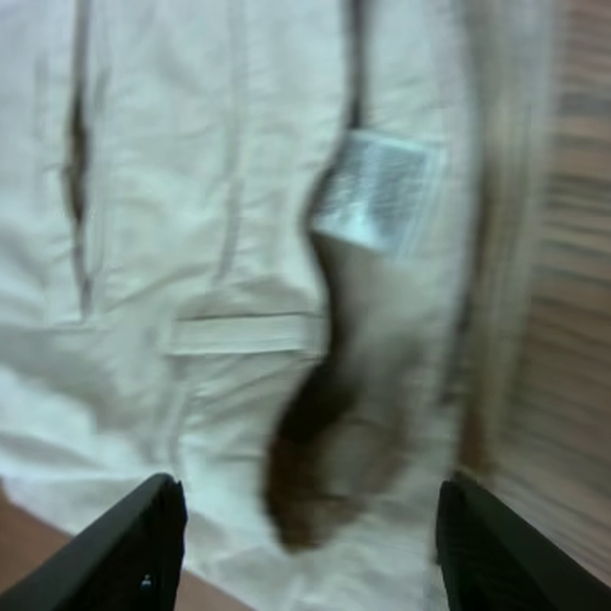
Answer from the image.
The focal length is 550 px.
You point straight at the beige cloth at <119, 126> after moving 0.070 m to the left and 0.047 m up.
The beige cloth at <119, 126> lies at roughly 0.200 m from the camera.
